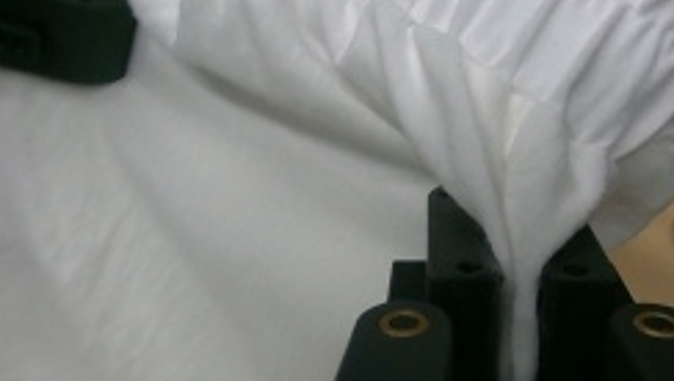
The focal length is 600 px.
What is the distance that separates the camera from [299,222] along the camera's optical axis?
141 mm

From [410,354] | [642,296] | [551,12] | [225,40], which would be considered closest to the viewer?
[410,354]

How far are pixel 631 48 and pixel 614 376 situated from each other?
4.9cm

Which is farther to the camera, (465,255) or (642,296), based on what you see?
(642,296)

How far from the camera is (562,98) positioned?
8.7cm

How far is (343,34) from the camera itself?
0.114 meters

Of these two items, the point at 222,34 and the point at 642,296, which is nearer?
the point at 222,34

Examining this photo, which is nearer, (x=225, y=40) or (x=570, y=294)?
(x=570, y=294)

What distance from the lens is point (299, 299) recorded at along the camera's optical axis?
5.43 inches

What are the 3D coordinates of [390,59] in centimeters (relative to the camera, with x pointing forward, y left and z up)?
(10.5, -1.0, 2.3)

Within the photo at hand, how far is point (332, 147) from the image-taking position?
0.427ft

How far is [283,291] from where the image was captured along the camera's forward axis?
14.1 cm

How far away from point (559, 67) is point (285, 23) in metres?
0.058

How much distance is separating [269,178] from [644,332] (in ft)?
0.318

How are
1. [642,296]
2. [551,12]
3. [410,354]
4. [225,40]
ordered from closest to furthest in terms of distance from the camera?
[410,354] < [551,12] < [225,40] < [642,296]

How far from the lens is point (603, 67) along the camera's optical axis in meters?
0.087

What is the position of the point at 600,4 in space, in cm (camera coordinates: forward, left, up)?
(8.8, -4.1, 2.9)

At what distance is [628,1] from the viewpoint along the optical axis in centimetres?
8.7

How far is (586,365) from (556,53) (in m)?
0.046

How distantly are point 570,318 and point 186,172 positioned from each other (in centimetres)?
10.8

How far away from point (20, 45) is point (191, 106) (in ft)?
0.133

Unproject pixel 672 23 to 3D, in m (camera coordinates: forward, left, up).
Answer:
(0.086, -0.052, 0.026)

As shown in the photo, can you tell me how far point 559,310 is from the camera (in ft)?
0.250
